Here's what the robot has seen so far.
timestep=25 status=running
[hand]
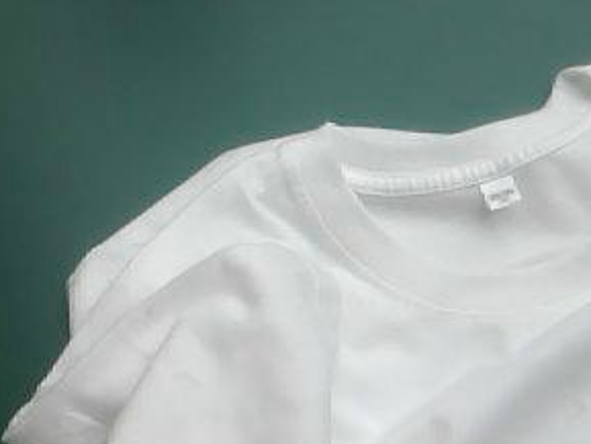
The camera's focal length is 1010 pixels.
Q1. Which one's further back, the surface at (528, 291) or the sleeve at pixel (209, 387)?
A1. The surface at (528, 291)

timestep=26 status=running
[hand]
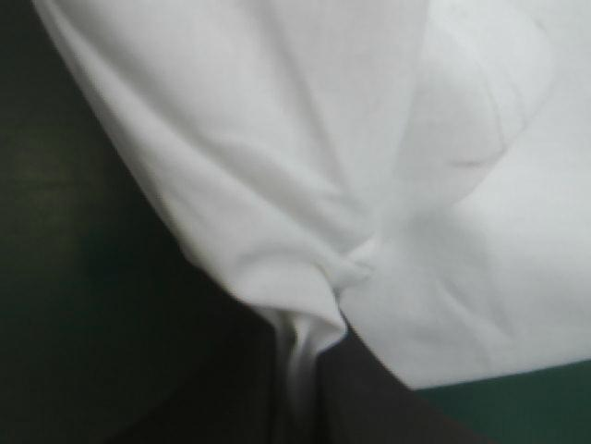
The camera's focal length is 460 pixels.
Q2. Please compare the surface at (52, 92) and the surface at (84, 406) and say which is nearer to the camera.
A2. The surface at (52, 92)

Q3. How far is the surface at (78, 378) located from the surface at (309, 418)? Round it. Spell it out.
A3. Six centimetres

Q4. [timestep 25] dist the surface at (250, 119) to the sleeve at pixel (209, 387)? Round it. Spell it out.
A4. Sixteen centimetres

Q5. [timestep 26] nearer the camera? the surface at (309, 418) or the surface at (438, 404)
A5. The surface at (309, 418)

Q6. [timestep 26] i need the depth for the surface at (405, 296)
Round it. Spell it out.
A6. Eleven centimetres

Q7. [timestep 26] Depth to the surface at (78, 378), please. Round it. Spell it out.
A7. Twelve centimetres

